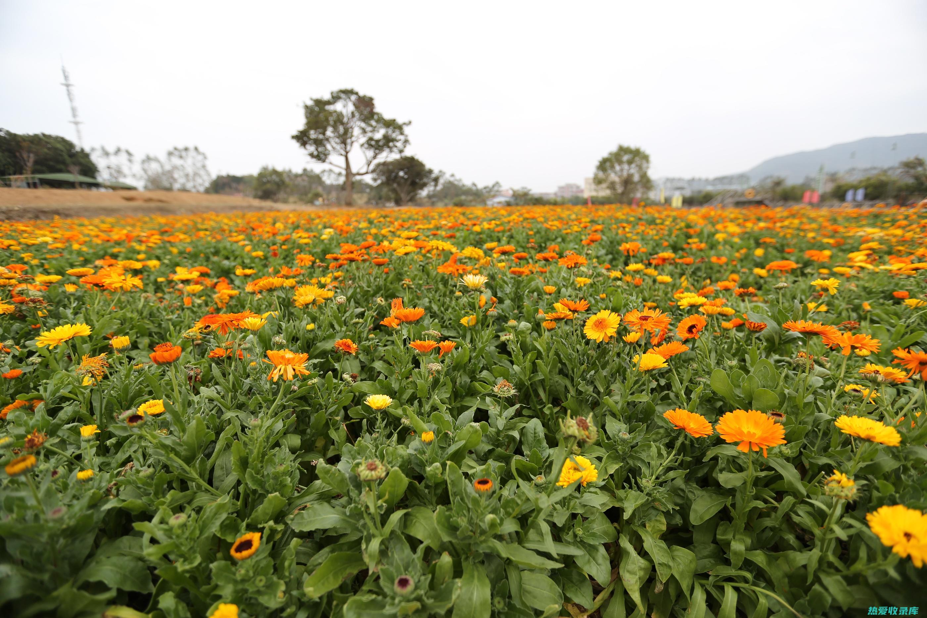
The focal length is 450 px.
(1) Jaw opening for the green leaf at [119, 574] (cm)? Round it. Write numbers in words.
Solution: Three centimetres.
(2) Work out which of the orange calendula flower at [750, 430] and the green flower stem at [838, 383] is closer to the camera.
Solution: The orange calendula flower.
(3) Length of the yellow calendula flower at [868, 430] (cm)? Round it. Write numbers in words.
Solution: Seven centimetres.
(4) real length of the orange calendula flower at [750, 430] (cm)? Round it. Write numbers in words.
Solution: Seven centimetres.
